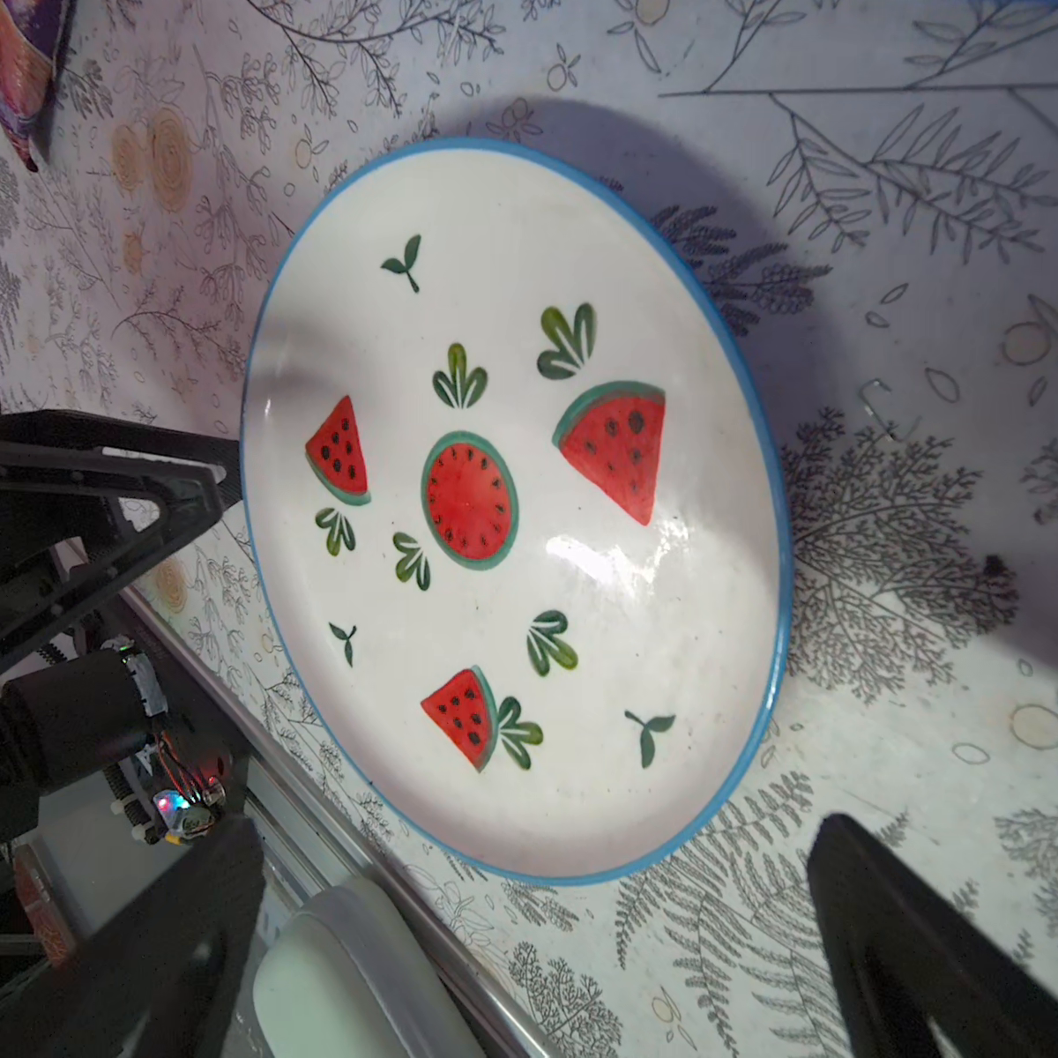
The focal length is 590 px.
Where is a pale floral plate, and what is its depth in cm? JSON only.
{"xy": [520, 509], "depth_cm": 17.7}
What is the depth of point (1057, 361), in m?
0.110
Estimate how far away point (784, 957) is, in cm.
16.5
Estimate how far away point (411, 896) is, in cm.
26.2
